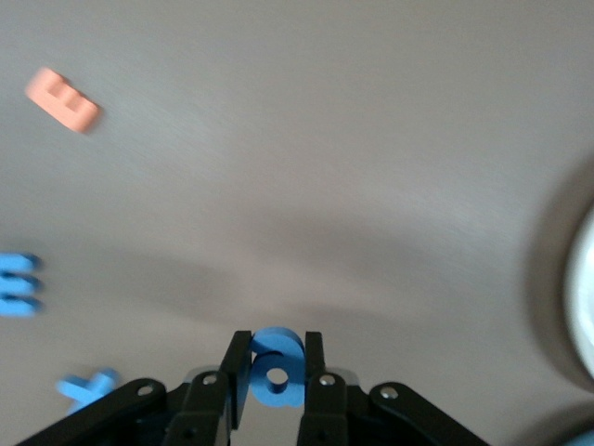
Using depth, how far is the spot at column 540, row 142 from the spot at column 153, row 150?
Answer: 9.9 inches.
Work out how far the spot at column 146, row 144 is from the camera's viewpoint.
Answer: 8.5 inches.
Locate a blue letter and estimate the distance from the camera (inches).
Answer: column 277, row 367, 5.9 inches
